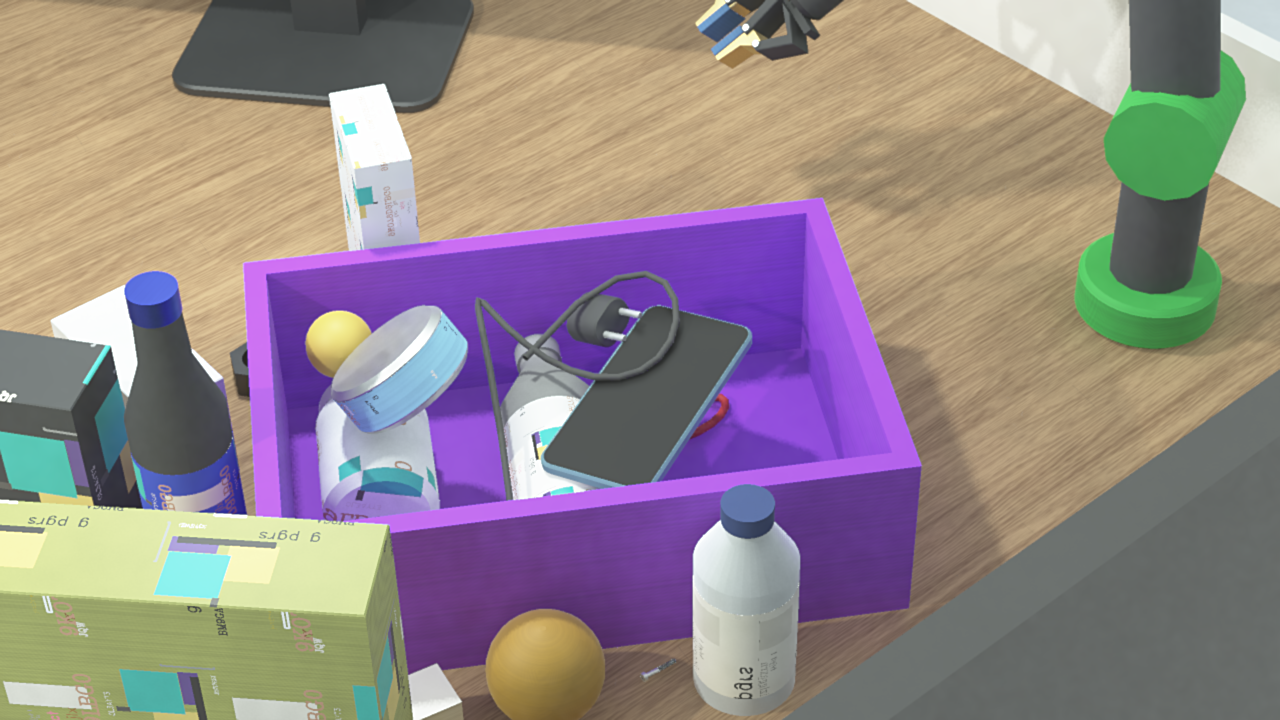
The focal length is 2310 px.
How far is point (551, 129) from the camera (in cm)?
179.2
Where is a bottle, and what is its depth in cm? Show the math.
Pixel: (745, 607)
Edges: (693, 600), (798, 600)
Apparent size = 798 − 693 = 105 px
True size ≈ 5.9 cm
Depth = focal length × true size / apparent size = 2310 × 5.9 / 105 = 129.8 cm
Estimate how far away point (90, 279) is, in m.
1.661
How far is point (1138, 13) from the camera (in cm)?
145.0
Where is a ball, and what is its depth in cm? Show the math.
Pixel: (545, 667)
Edges: (486, 664), (604, 664)
Apparent size = 604 − 486 = 118 px
True size ≈ 6.7 cm
Depth = focal length × true size / apparent size = 2310 × 6.7 / 118 = 131.2 cm
